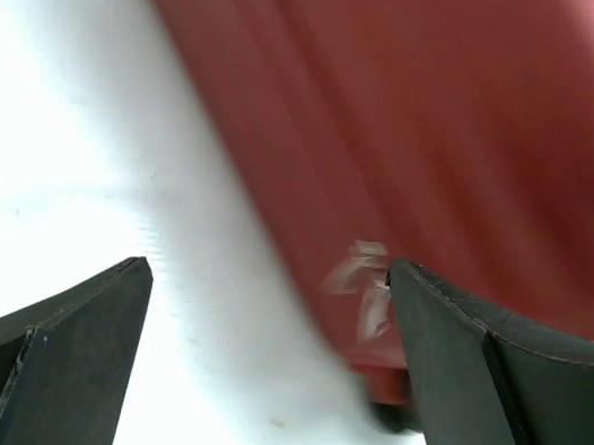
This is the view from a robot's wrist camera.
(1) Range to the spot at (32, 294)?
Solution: 25.0 centimeters
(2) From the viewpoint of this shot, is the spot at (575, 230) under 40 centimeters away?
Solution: yes
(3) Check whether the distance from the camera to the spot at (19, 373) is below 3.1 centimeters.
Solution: no
